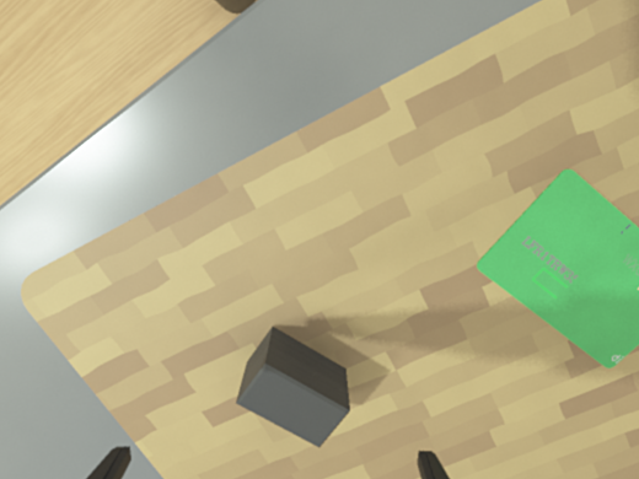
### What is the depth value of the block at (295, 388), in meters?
0.166

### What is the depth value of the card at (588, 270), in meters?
0.182

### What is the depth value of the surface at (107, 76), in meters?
0.932

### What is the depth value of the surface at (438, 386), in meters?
0.202

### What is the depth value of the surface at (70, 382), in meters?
0.201

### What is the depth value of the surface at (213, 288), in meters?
0.185

